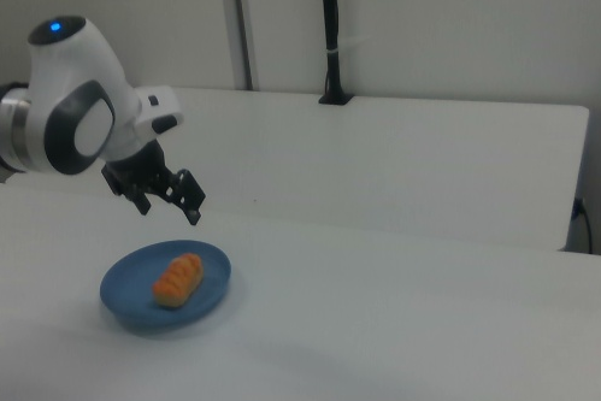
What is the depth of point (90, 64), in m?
0.832
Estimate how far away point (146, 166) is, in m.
0.969
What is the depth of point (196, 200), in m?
1.022
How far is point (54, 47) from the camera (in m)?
0.806
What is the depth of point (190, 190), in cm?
100.4
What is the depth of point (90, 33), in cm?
82.9
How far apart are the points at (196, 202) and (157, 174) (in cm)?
7.1
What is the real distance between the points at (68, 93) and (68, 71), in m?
0.025
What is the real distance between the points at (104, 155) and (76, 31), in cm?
17.3
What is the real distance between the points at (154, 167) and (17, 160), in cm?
20.1
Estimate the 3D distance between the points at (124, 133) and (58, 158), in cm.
12.3
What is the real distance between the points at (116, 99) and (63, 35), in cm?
10.0
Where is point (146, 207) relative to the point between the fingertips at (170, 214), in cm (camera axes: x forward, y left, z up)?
1.6, 3.9, 1.2
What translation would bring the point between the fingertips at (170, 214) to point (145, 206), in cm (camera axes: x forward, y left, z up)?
1.3, 4.0, 1.3
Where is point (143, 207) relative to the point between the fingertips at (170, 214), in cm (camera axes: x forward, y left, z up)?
1.1, 4.2, 1.1
